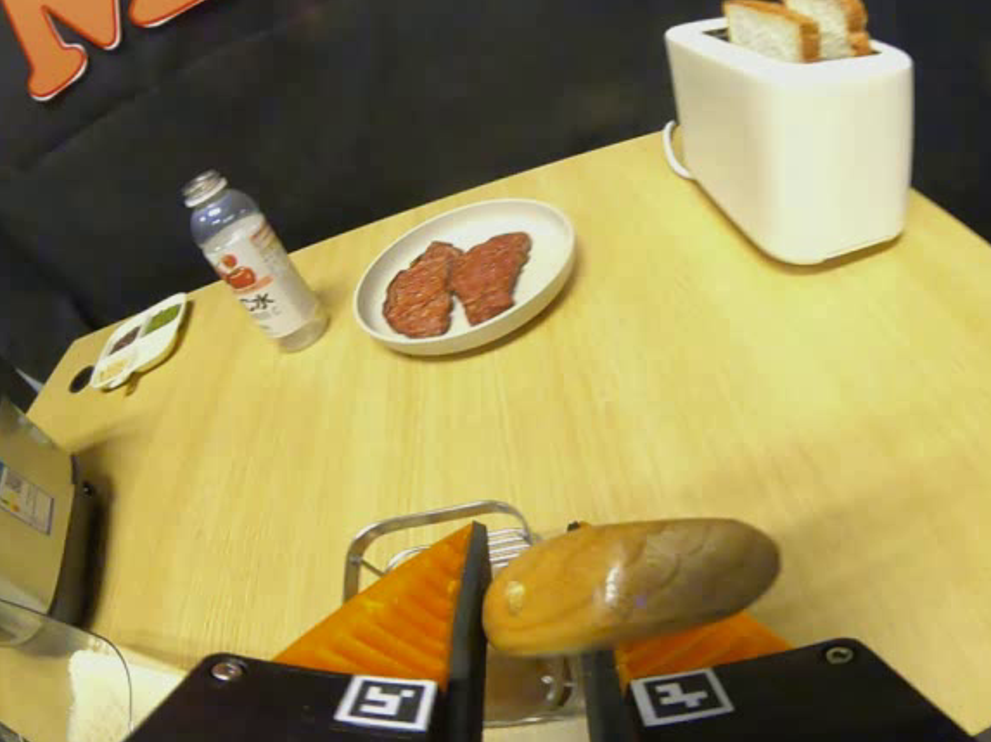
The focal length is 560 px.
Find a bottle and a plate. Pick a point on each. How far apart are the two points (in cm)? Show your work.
Bottle: pixel (242, 248), depth ≈ 41.7 cm
Plate: pixel (488, 218), depth ≈ 51.6 cm
Difference across the image ≈ 20.1 cm
Depth difference = 51.6 - 41.7 = 9.9 cm
Straight-line distance = √(difference across the image² + depth difference²) = √(20.1² + 9.9²) = 22.4 cm
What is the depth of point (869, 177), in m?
0.29
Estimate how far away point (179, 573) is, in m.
0.29
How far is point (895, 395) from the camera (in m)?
0.25
